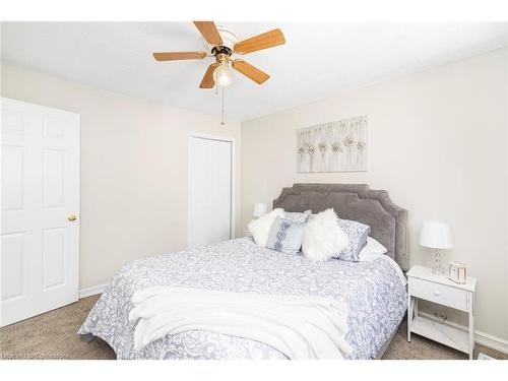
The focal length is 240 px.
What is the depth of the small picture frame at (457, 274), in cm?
182.7
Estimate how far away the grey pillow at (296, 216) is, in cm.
268.0
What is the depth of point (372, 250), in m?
2.199
